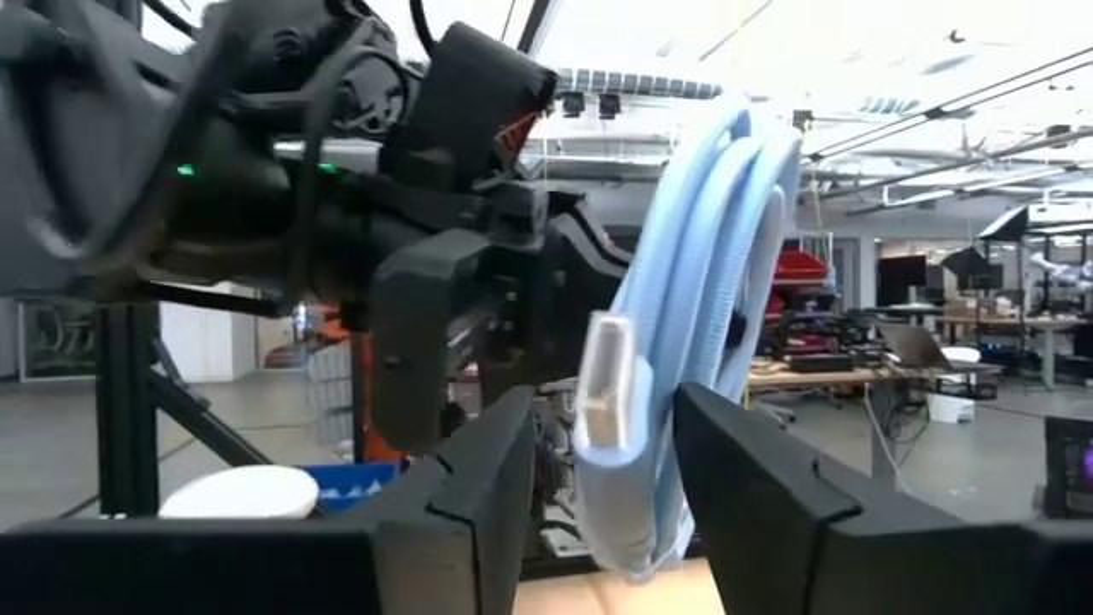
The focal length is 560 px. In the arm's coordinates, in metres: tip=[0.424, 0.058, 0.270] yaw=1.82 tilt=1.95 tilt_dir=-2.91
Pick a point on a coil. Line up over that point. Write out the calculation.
Coil: pixel (692, 291)
Spot straight below the gripper: (611, 543)
Gap right in the picture: about 0.016 m
Gap up in the picture: about -0.008 m, after correcting for the viewing angle (in raw pixels, the point is above the landing spot)
Picture right, in the arm's axes = (cos(yaw), sin(yaw)) = (cos(1.82), sin(1.82)) = (-0.247, 0.969)
Picture up, in the arm's axes = (-sin(yaw), cos(yaw)) = (-0.969, -0.247)
Move = gap right * picture right + gap up * picture up = 0.016 * (-0.247, 0.969) + (-0.008) * (-0.969, -0.247) = (0.004, 0.017) m
New position = tip + move = (0.424, 0.058) + (0.004, 0.017) = (0.428, 0.075) m
Length of the move = sqrt(0.004^2 + 0.017^2) = 0.017 m
Lined up already (within 0.02 m)? 0.017 < 0.02, so yes
